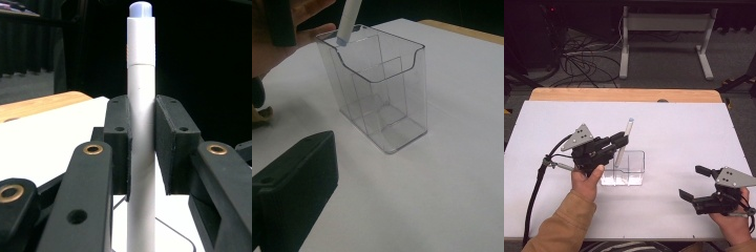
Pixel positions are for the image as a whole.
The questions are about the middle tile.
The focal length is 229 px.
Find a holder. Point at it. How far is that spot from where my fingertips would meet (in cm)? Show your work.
Where the fingertips would meet: at (430, 139), depth ~ 11.2 cm
Holder: at (373, 89), depth ~ 19.1 cm
Ahead = object depth - fingertip depth = 19.1 - 11.2 = 7.9 cm
Right of the fingertips ~ -4.1 cm
Down from the fingertips ~ -3.7 cm
Total distance = sqrt(ahead**2 + right**2 + down**2) = sqrt(7.9**2 + (-4.1)**2 + (-3.7)**2) = 9.6 cm
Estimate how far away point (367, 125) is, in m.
0.245
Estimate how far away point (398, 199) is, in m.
0.202
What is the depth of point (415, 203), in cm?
19.8
